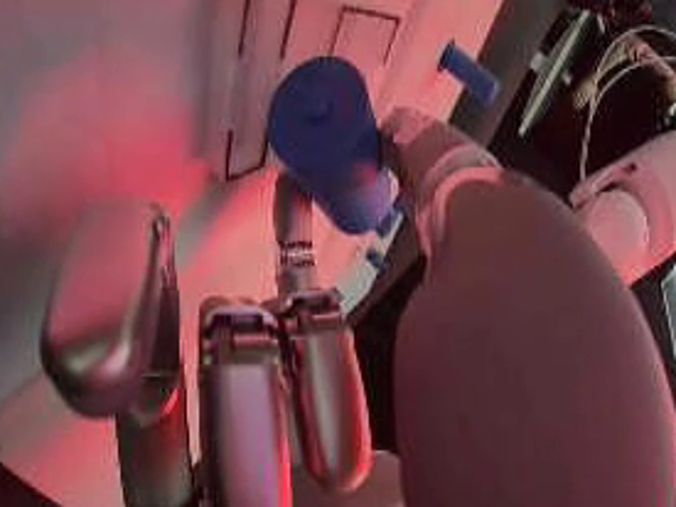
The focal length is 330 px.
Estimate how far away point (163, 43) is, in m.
0.074
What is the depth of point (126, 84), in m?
0.071
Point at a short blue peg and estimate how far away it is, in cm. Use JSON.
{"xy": [468, 72], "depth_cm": 20.2}
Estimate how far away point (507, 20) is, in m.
0.302
